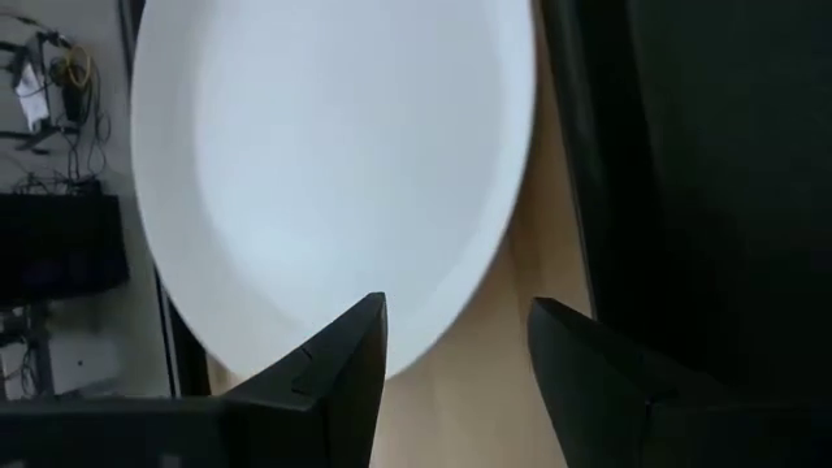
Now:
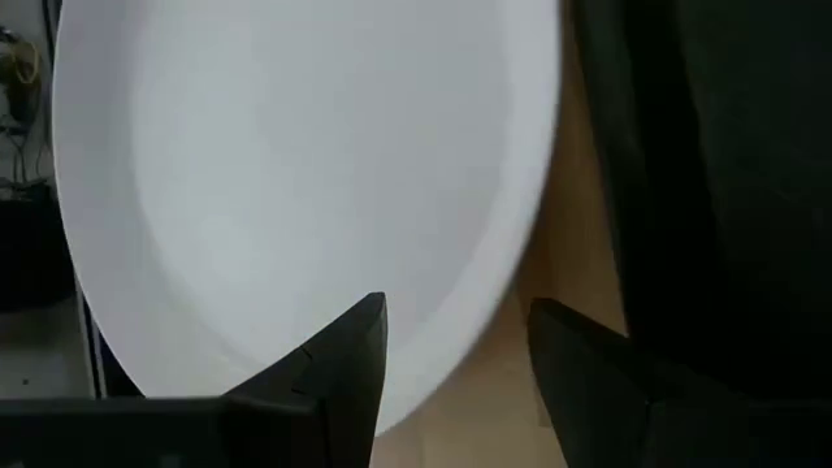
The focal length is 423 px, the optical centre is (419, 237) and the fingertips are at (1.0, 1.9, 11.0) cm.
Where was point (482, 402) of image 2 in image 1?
[480, 353]
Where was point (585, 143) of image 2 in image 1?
[558, 144]
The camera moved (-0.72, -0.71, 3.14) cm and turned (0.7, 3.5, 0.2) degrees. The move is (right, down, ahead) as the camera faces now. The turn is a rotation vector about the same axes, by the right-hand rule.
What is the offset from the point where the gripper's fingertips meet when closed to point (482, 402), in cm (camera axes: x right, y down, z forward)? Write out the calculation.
Same point in image 1: (480, 353)
Lens distortion: small
With the camera's turn undone = (480, 353) rotated by (-0.7, -3.5, -0.2) degrees = (454, 358)
Shift in y = 358 - 402 = -44 px
Pixels from centre = 358 - 237 = 121 px
Depth = (focal length · move down - pixels from centre · move ahead) / shift = (423 · (-0.71) - 121 · 3.14) / (-44) = (-300.33 - 379.94) / (-44) = -680.27 / (-44) = 15.5 cm
Right of the camera = (x - centre x) · depth / focal length = (482 - 419) · 15.5 / 423 = 2.3 cm
Down from the camera = (y - centre y) · depth / focal length = (402 - 237) · 15.5 / 423 = 6.0 cm
Offset = (right, down, depth) - fingertips = (2.3, 6.0, 15.5) - (1.0, 1.9, 11.0) = (1.3, 4.1, 4.5) cm
Between the fingers? no
